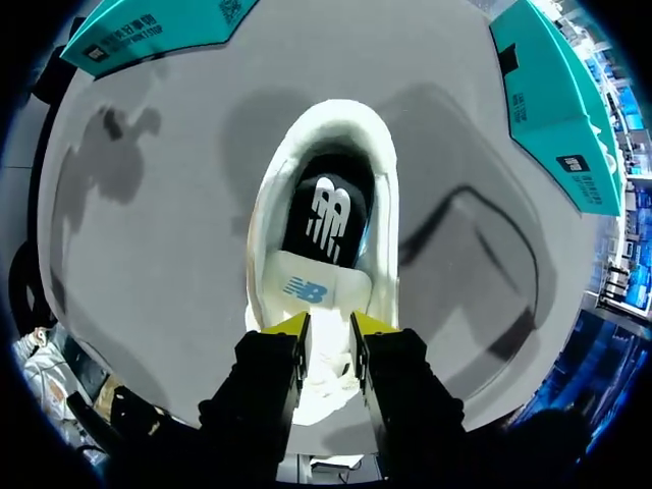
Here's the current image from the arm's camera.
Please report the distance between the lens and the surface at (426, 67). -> Around 18.7 cm.
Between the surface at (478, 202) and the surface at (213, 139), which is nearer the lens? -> The surface at (213, 139).
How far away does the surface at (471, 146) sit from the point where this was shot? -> Around 20.1 cm.
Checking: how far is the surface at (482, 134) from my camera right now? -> Around 20.1 cm.
